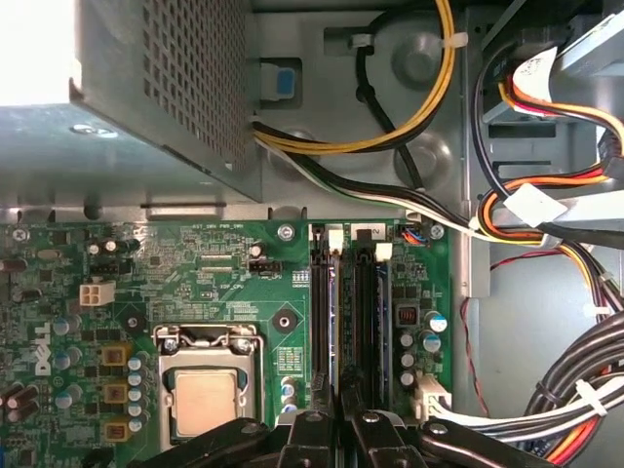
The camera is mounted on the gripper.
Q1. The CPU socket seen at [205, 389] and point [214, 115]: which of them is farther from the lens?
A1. The CPU socket seen at [205, 389]

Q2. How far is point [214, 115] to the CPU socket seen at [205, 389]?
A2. 0.130 metres

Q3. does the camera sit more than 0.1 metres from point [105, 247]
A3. Yes

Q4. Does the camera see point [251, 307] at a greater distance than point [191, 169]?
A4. Yes

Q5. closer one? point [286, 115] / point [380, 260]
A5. Point [380, 260]

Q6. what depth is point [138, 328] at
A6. 0.189 metres

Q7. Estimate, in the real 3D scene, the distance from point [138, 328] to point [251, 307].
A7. 0.056 metres

